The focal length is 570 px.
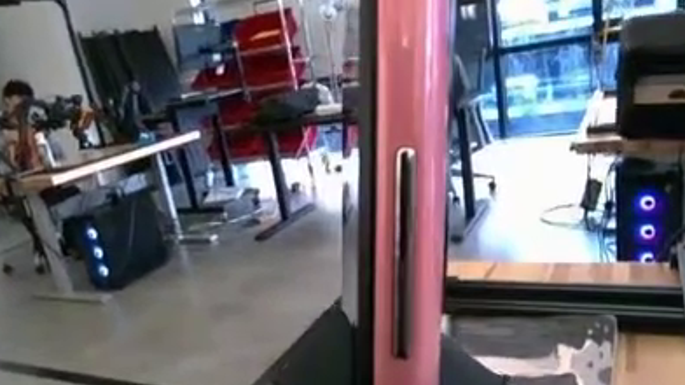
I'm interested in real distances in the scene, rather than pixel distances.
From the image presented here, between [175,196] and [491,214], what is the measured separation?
2629 mm

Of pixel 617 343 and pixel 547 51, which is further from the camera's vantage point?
pixel 547 51

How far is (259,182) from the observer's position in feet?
16.588

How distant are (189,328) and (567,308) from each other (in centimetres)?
255.3

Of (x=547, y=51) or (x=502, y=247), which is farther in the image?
(x=547, y=51)

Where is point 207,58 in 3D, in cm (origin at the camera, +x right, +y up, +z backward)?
(-114.7, 112.0, -486.6)

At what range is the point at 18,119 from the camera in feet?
10.809

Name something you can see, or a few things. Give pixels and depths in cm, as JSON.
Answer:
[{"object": "phone", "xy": [394, 224], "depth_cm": 6.9}]

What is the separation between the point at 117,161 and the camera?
3422 millimetres

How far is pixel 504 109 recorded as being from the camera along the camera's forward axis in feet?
16.479

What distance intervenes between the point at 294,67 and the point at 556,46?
7.029ft

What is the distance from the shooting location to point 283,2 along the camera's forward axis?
5041 millimetres

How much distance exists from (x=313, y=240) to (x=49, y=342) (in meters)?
1.749

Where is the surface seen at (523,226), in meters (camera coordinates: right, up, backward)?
(1.095, -0.212, -3.464)

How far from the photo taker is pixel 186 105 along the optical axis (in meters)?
4.545

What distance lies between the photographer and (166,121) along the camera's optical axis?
4494mm

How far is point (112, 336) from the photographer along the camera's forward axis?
2.905 metres
